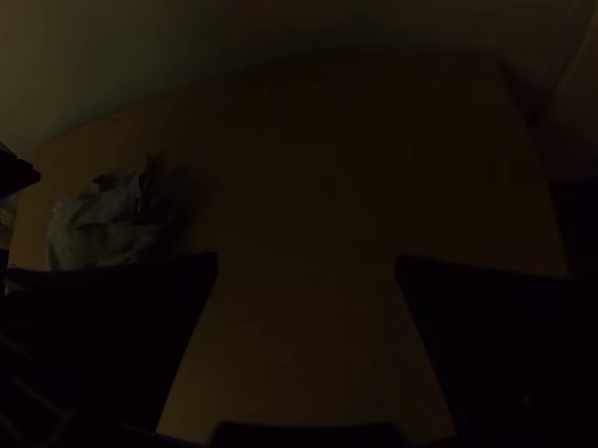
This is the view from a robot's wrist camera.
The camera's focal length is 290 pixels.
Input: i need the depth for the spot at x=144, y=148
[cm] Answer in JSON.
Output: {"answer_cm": 44.8}
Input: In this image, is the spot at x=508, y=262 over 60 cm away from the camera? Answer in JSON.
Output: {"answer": false}
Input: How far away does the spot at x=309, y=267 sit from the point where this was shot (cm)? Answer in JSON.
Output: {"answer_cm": 32.0}
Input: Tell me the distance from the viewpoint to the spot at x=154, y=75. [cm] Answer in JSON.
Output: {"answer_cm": 45.5}
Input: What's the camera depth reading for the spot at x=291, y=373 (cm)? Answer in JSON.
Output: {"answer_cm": 28.7}
